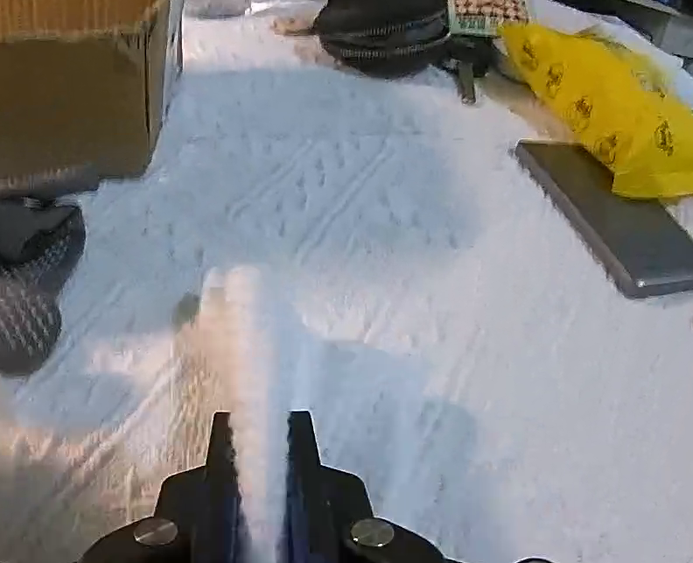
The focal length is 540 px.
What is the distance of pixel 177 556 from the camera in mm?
73

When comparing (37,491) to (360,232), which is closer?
(37,491)

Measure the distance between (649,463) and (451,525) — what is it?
0.229 ft

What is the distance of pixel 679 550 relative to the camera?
4.78 inches

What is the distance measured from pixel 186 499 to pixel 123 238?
12.2 cm

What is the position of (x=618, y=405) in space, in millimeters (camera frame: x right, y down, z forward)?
(89, 39, 156)

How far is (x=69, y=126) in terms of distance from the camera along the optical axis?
18.5 centimetres

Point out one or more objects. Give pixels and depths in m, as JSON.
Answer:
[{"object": "white textured cloth", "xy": [353, 202], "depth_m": 0.213}]

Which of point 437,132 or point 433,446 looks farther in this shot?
point 437,132

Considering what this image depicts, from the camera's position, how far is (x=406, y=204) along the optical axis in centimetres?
21.7

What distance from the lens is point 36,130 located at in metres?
0.183

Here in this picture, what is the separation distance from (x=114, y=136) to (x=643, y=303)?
219 millimetres

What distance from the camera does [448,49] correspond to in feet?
1.037

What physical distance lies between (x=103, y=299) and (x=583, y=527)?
16.1cm

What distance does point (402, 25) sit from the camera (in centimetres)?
28.3

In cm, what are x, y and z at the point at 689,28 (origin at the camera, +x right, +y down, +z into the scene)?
(104.0, -72.1, 122.3)

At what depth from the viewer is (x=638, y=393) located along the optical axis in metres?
0.160

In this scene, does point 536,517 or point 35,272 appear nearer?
point 536,517
